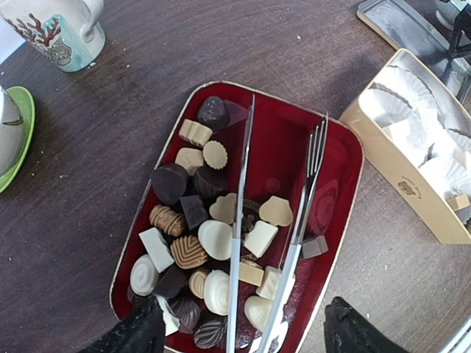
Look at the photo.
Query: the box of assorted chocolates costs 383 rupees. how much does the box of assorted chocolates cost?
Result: it costs 383 rupees.
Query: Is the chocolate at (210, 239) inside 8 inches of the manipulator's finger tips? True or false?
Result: True.
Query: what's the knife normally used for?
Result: cutting or spreading food
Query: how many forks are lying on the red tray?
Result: just one
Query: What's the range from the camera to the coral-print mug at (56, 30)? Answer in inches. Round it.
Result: 7 inches.
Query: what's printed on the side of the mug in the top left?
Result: it has a branching, coral-like design on it.
